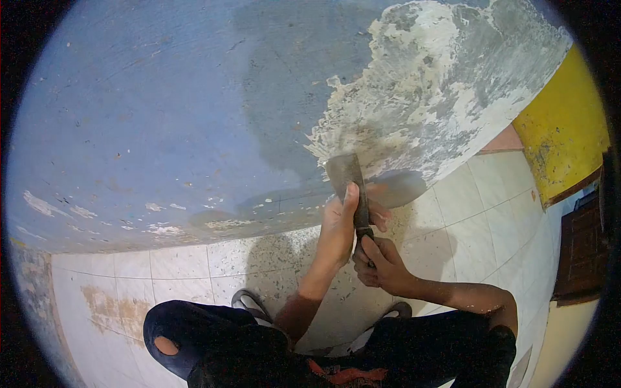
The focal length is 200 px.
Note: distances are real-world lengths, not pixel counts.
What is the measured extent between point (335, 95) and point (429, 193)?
734 millimetres

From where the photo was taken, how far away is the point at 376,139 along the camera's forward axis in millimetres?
233

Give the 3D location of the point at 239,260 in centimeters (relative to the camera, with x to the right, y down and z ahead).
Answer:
(-24.5, 21.3, 62.3)

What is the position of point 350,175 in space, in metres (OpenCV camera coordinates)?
(0.050, -0.030, 0.256)

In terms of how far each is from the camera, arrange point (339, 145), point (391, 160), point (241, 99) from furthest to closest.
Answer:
point (391, 160) → point (339, 145) → point (241, 99)

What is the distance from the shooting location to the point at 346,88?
148 mm

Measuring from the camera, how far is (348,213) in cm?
25.5

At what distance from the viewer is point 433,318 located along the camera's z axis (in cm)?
52.3

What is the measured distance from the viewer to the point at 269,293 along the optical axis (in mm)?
588

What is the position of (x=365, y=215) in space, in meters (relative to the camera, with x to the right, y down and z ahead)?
(0.074, 0.024, 0.269)

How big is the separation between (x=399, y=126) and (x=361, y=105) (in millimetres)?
71

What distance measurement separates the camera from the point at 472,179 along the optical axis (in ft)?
2.515

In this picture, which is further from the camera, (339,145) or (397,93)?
(339,145)

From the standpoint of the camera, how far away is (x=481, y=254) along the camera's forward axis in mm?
632

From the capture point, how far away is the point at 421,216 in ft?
2.265

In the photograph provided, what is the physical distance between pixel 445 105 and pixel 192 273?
0.824 m

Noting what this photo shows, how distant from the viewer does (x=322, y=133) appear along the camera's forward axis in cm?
20.7

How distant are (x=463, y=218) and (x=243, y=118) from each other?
92.3 centimetres

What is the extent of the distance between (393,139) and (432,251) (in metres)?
0.605

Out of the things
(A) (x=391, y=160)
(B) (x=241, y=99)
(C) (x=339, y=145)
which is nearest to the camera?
(B) (x=241, y=99)

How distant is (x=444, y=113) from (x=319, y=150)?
0.560 feet

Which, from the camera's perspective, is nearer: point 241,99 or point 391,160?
point 241,99
